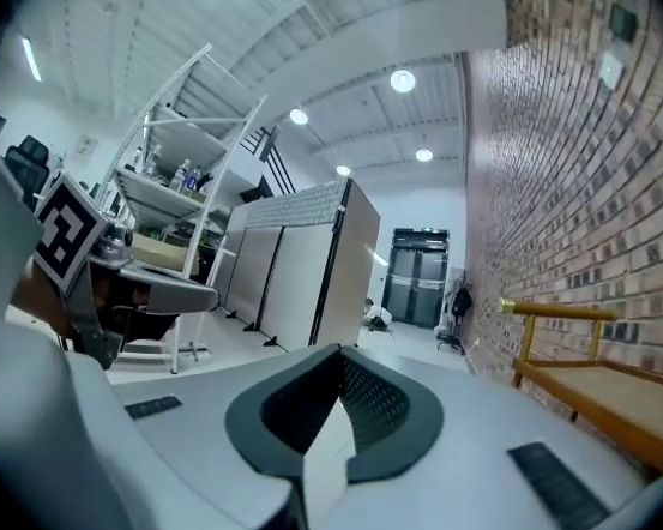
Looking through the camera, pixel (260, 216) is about 2.53 meters away.
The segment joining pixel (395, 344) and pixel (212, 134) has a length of 3.63 meters.
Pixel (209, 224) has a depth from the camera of 3.84 meters.
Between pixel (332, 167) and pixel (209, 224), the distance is 5.52 meters.
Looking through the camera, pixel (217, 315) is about 2.14 meters away.
